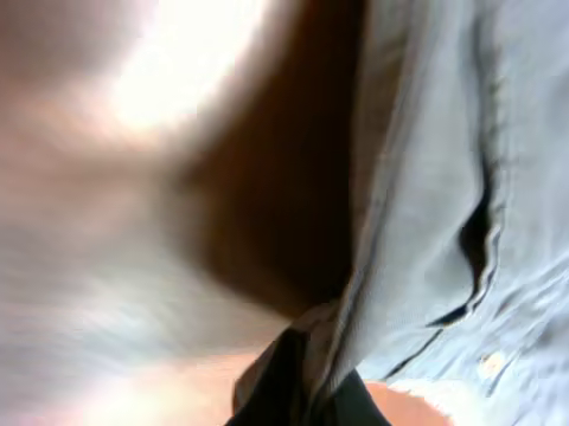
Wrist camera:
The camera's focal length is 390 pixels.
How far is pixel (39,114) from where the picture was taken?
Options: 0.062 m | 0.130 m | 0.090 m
0.090 m
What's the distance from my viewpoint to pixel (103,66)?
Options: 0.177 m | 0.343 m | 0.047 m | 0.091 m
0.091 m
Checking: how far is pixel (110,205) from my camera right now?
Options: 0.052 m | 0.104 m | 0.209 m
0.104 m
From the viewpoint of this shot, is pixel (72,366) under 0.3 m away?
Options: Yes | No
Yes
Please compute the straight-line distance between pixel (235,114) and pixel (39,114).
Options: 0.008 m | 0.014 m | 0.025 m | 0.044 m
0.044 m
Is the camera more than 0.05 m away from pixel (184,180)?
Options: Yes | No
Yes
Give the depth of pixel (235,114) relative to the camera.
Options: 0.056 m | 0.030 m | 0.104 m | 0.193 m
0.104 m
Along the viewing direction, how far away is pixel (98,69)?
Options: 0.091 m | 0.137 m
0.091 m
